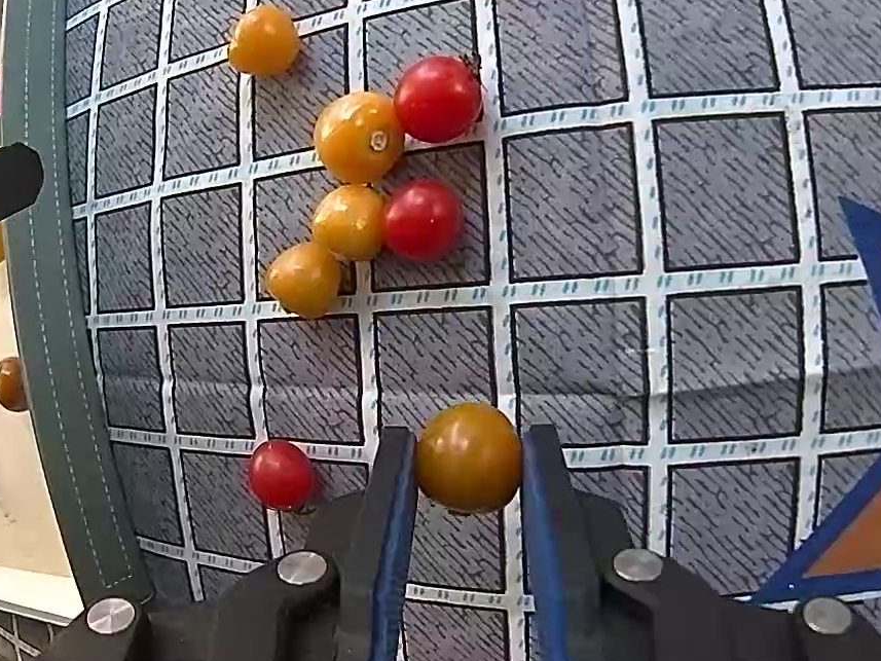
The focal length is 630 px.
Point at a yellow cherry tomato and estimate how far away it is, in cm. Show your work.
Location: (468, 456)
Edge pixels: (467, 402), (467, 514)
Apparent span = 514 - 402 = 112 px
True span ~ 2.2 cm
Distance = focal length * true span / apparent span = 630 * 2.2 / 112 = 12.4 cm
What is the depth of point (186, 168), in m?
0.194
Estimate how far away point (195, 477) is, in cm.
19.7
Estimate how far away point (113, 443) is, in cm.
21.0
